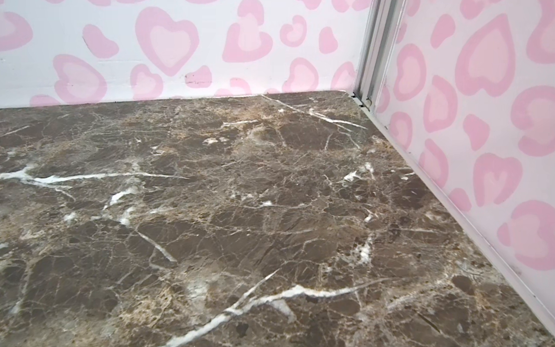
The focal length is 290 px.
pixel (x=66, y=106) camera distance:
37.3 cm
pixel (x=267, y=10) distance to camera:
40.9 cm
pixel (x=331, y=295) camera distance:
20.2 cm
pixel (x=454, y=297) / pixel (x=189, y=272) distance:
19.8 cm
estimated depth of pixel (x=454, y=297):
20.4 cm
